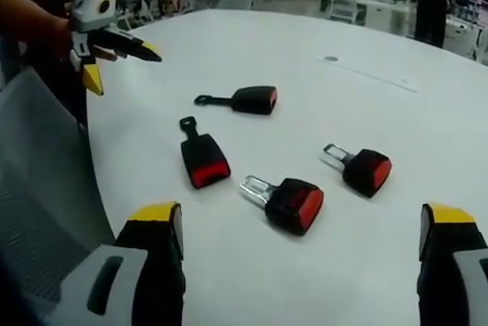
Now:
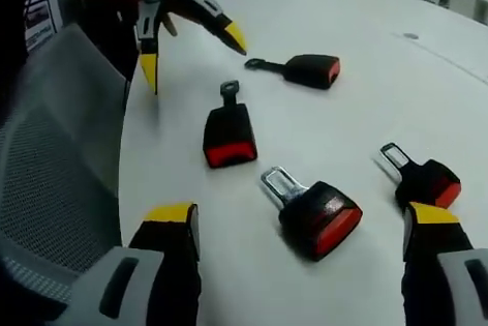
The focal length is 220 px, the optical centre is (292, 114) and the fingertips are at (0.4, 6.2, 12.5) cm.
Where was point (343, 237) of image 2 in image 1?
[315, 212]
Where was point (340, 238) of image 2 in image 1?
[313, 213]
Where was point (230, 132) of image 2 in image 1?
[204, 157]
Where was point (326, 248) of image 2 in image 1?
[305, 222]
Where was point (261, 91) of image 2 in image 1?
[215, 122]
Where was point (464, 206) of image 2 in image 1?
[400, 178]
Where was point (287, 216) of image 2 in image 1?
[271, 206]
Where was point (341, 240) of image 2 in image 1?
[314, 215]
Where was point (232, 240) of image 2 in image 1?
[231, 238]
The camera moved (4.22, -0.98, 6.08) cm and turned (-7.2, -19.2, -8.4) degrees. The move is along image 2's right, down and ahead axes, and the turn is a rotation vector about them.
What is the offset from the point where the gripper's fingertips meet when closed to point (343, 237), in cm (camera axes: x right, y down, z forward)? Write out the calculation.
In image 1: (315, 212)
Lens distortion: too large to triangulate
Depth by eye ≈ 14.2 cm
Right of the camera ≈ 3.8 cm
Down from the camera ≈ 9.1 cm
From the fingertips = (right, down, depth) − fingertips = (3.8, 9.1, 14.2) − (0.4, 6.2, 12.5) = (3.4, 2.9, 1.7) cm
Would the fingertips close on that exact spot? no
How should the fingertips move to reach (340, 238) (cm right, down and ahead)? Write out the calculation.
In image 1: (313, 213)
Lens distortion: too large to triangulate
Depth by eye ≈ 13.9 cm
Right of the camera ≈ 3.5 cm
Down from the camera ≈ 9.0 cm
From the fingertips = (right, down, depth) − fingertips = (3.5, 9.0, 13.9) − (0.4, 6.2, 12.5) = (3.1, 2.8, 1.4) cm
Would the fingertips close on that exact spot? no
